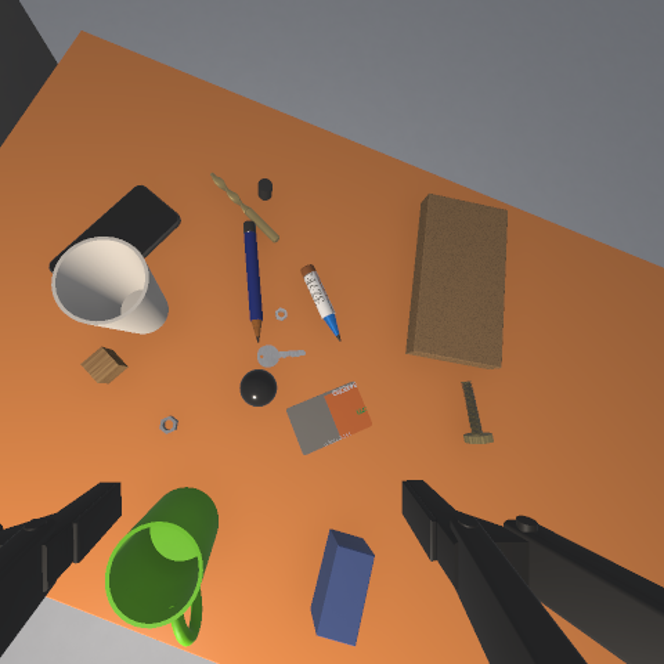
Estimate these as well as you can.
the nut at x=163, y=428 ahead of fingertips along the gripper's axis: 9.0 inches
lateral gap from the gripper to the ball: Left by 0.9 inches
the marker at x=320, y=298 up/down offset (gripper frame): Up by 3.6 inches
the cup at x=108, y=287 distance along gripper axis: 8.8 inches
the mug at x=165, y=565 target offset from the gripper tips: Left by 4.3 inches / down by 6.7 inches / forward by 7.7 inches
